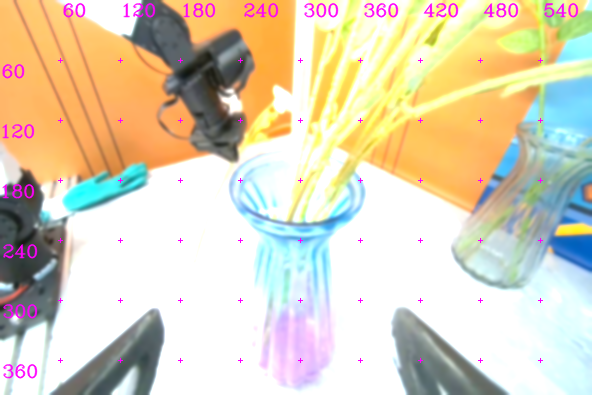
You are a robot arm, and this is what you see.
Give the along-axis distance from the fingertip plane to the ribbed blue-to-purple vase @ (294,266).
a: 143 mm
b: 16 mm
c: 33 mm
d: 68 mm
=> d
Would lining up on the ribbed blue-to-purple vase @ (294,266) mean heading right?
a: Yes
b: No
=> a
